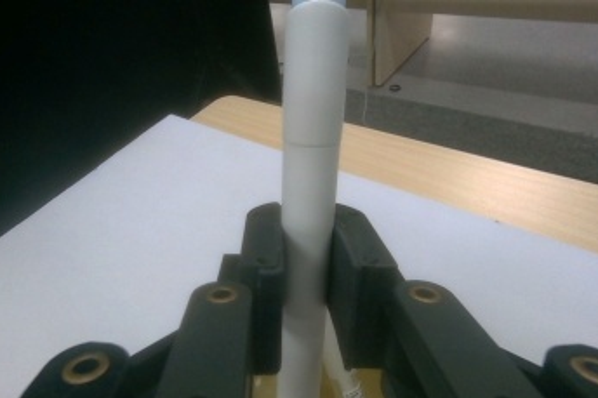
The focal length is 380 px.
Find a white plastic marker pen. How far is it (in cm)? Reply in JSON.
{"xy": [317, 30], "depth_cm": 7.5}
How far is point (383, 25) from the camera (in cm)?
147.5
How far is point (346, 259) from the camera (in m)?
0.081
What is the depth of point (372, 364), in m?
0.080
